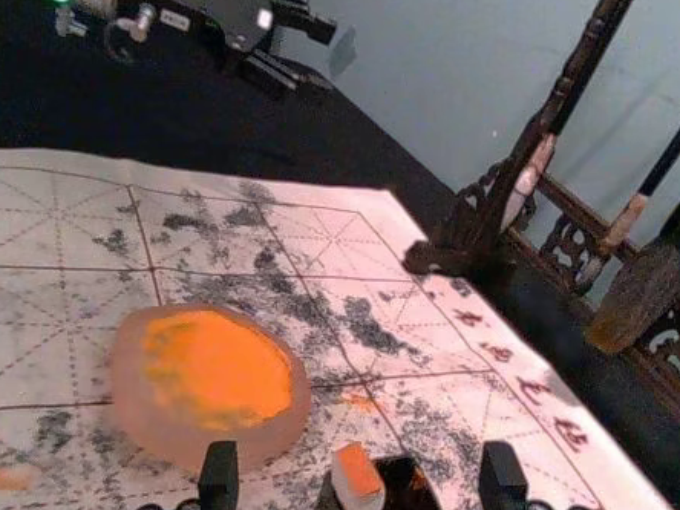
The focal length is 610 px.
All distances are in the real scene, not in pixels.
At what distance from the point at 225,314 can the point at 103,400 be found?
3.04 inches

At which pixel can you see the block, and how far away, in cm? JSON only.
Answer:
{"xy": [359, 490], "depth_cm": 18.0}

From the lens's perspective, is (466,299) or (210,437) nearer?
(210,437)

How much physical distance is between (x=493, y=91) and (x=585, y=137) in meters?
0.126

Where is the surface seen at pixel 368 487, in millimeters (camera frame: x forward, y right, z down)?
(180, 9, 70)

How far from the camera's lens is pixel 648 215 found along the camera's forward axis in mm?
476

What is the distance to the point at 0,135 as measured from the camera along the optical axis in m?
0.424

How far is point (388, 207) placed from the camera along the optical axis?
552mm

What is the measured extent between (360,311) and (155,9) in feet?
0.767

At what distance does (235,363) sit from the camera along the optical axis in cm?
28.7

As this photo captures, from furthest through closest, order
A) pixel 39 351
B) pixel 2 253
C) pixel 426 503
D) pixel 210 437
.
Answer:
pixel 2 253, pixel 39 351, pixel 210 437, pixel 426 503

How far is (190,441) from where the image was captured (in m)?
0.242

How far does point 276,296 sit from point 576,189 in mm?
306

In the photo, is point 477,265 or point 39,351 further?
point 477,265

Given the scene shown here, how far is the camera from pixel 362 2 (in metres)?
0.823

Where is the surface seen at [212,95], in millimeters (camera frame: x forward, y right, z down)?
(649, -137, -171)

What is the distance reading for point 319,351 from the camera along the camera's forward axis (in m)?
0.345

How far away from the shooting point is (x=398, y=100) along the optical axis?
0.751 m
